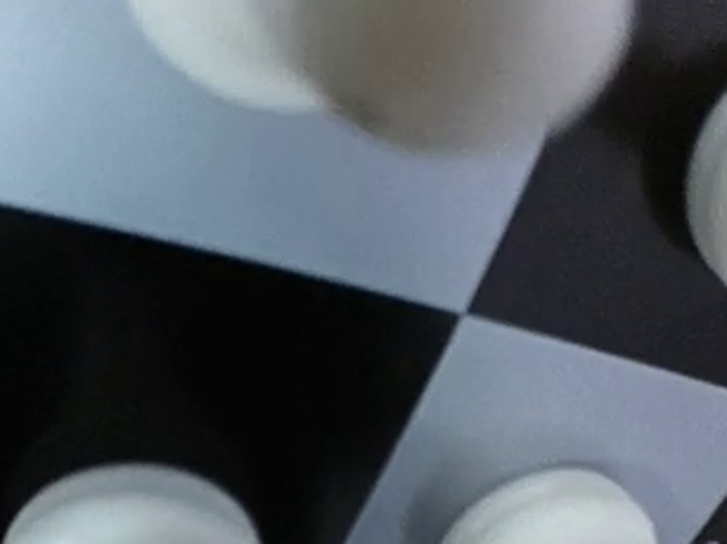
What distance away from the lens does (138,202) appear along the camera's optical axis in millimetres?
39

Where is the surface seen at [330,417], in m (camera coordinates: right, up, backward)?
(-0.002, -0.009, -0.049)

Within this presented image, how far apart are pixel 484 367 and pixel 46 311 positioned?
0.026 metres

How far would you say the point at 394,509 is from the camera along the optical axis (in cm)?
5.4

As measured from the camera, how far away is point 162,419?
46 millimetres

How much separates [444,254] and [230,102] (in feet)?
0.049

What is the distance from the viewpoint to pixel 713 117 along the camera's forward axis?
0.045 m

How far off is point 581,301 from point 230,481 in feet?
0.081

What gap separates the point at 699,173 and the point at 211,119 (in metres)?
0.029

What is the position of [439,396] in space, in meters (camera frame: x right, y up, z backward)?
(0.005, -0.008, -0.050)

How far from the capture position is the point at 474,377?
0.165ft

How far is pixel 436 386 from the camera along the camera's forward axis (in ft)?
0.163

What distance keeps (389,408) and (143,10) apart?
28mm

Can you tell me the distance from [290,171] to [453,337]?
1.5 centimetres

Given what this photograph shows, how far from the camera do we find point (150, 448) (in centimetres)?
4.6

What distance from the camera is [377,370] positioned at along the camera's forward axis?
48 mm

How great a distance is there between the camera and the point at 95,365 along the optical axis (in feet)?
0.141

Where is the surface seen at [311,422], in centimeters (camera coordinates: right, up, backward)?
(-0.3, -0.9, -4.9)
